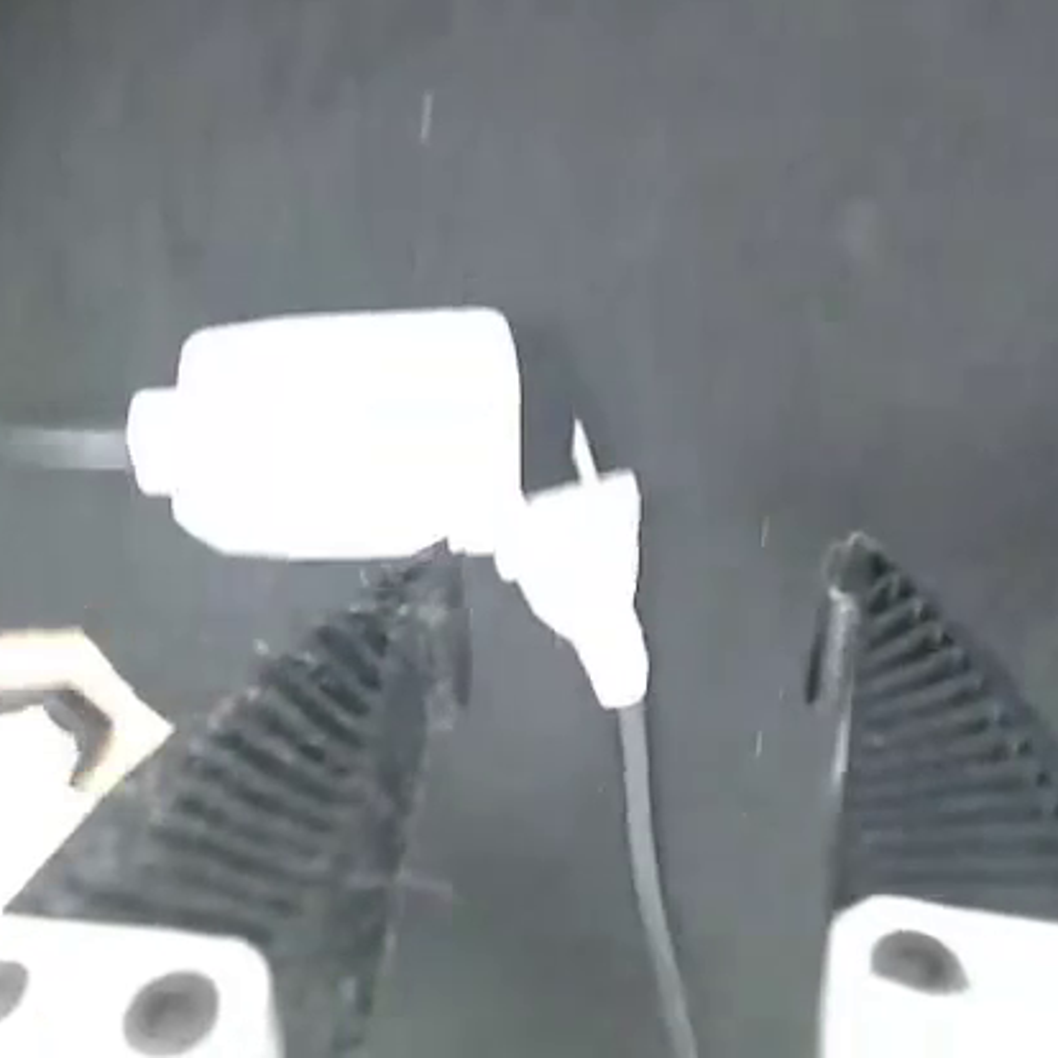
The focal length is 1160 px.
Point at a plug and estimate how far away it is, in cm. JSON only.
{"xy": [578, 558], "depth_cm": 19.9}
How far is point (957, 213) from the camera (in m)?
0.18
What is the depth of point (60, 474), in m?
0.19
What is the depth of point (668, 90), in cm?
17.2
